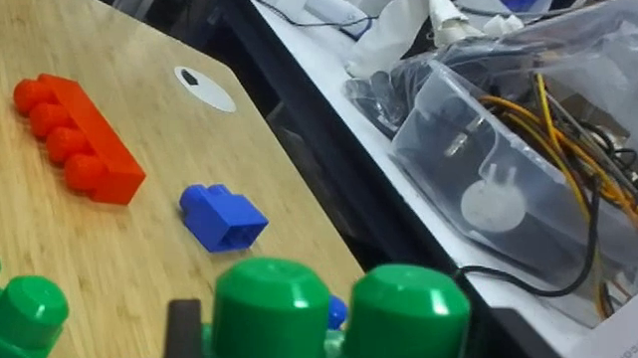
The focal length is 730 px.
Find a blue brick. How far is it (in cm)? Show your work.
Pixel: (223, 218)
Edges: (189, 186), (248, 245)
Size in the image = sqrt((248 - 189)**2 + (245 - 186)**2) = 83 px
Physical size ~ 7.3 cm
Depth = focal length * physical size / size in the image = 730 * 7.3 / 83 = 64.2 cm
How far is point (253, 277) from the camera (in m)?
0.161
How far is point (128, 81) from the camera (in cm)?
78.4
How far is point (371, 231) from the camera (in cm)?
97.0
